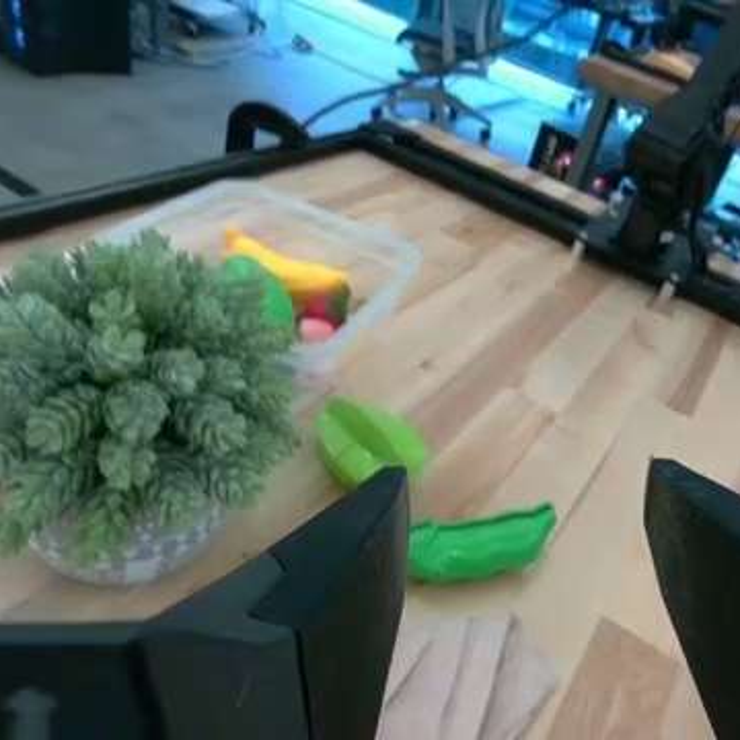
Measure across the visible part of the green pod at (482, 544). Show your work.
Actual size ≈ 2.9 cm
Opposite edges: (479, 519), (487, 576)
Size in the image = √((487 - 479)² + (576 - 519)²) = 58 px
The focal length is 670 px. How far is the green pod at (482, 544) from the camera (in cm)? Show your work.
Depth = focal length × actual size / size in the image = 670 × 2.9 / 58 = 33.5 cm
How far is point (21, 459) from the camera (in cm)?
23.2
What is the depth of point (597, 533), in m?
0.408
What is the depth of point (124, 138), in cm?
264.6
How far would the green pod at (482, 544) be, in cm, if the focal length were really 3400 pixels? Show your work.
Depth = focal length × actual size / size in the image = 3400 × 2.9 / 58 = 170.0 cm
